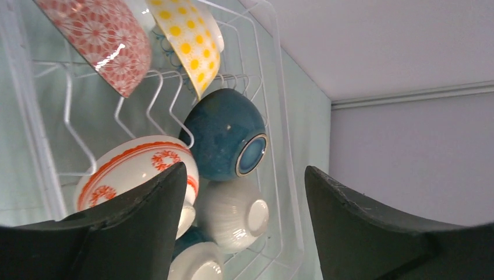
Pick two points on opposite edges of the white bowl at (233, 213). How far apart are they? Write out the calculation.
Real size: about 10.3 cm
Opposite edges: (208, 183), (256, 239)
Size in pixels = sqrt((256 - 208)^2 + (239 - 183)^2) = 74 px
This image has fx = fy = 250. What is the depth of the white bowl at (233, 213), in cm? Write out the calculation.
Depth = focal length * real size / size in pixels = 250 * 10.3 / 74 = 34.8 cm
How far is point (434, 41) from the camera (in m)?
0.546
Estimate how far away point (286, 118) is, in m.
0.627
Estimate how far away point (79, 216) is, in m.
0.075
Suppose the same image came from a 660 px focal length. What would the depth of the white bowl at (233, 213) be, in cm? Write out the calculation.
Depth = focal length * real size / size in pixels = 660 * 10.3 / 74 = 91.9 cm
